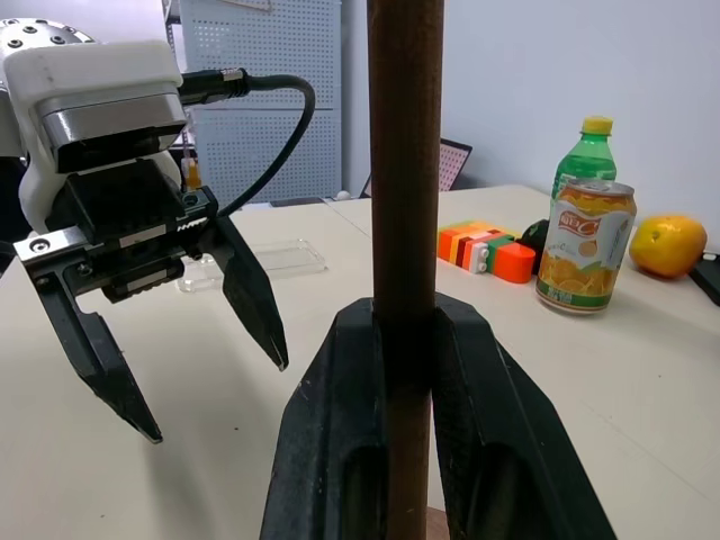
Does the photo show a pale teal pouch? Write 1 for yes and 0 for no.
0
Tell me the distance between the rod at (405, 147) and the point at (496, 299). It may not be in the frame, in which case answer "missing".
About 37.4cm.
